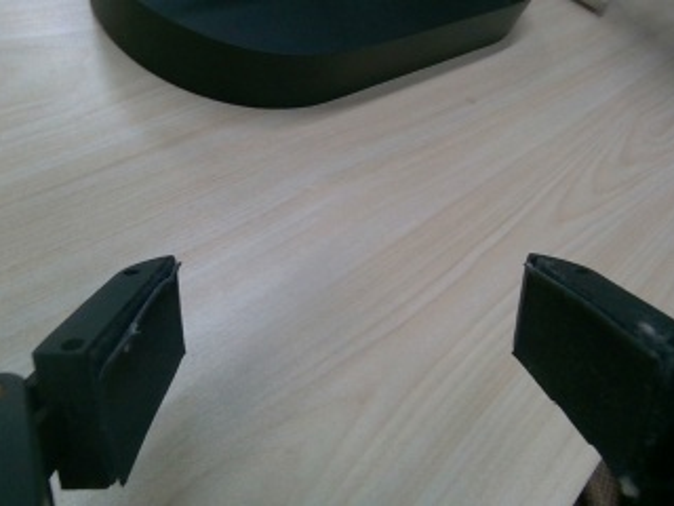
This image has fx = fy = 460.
Which of these two is further from the camera: point column 150, row 308, point column 409, row 251?
=> Looks like point column 409, row 251.
Give me the depth of point column 298, row 441.
=> The camera is 5.5 inches from point column 298, row 441.
How far away does point column 466, row 165 sit from the point where this was shot?
=> Its depth is about 9.1 inches.
how far is it point column 298, row 441 to point column 150, row 308
=> Best guess: 3.1 inches.
How far is it from point column 613, row 424 over to point column 426, row 329?
=> Around 4.0 inches, point to point.
